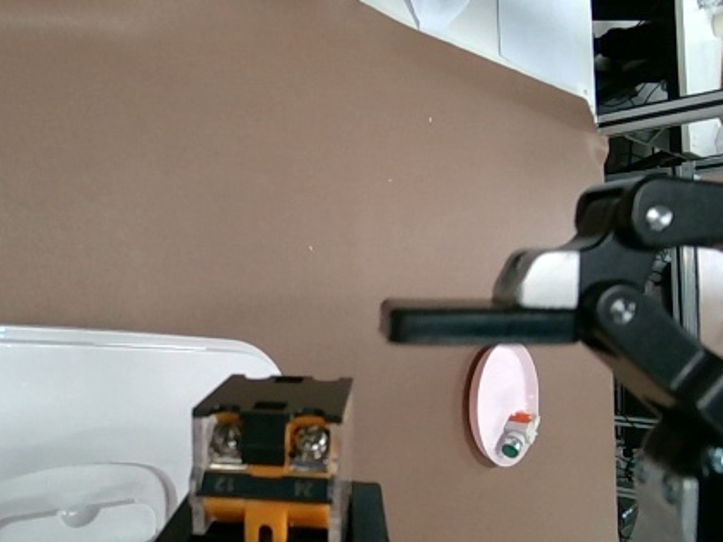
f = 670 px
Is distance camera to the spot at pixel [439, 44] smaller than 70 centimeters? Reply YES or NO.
NO.

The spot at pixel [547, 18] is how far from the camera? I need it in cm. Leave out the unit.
120.5

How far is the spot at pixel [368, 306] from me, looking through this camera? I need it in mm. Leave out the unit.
774

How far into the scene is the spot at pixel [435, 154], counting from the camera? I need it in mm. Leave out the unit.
895

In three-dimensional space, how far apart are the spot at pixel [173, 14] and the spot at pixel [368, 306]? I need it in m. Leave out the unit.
0.370

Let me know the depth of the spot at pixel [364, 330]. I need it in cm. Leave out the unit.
76.7

